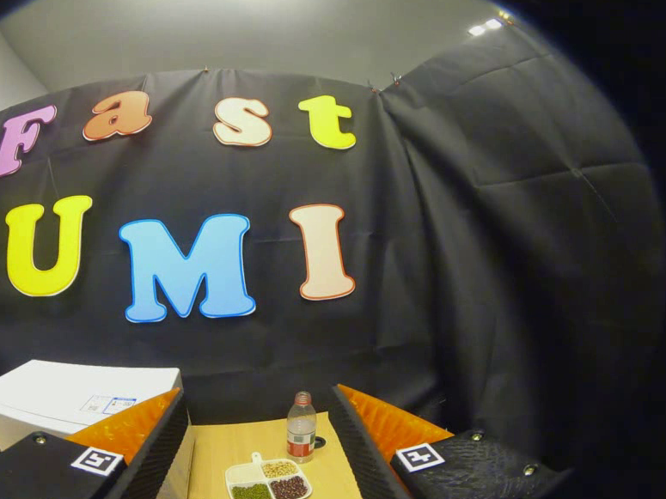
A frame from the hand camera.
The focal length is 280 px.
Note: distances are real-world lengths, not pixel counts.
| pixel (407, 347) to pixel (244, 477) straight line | 62.6 cm |
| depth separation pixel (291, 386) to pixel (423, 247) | 18.9 cm |
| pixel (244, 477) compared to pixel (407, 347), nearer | Pixel (244, 477) |
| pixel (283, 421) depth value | 58.6 cm |
